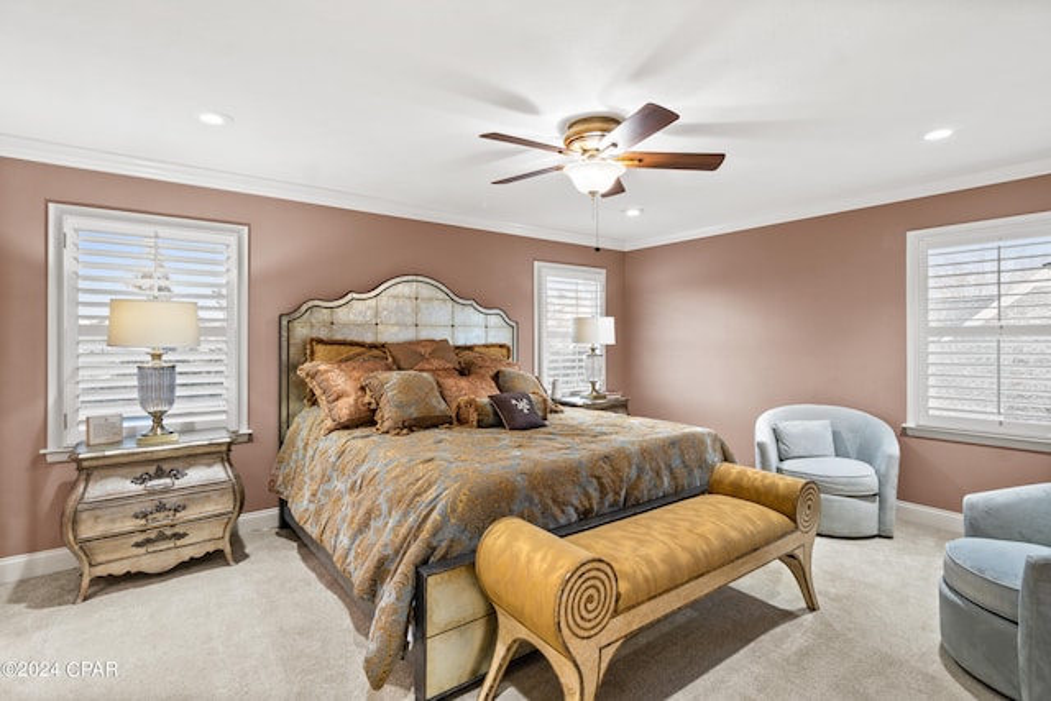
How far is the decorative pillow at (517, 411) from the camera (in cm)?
332.0
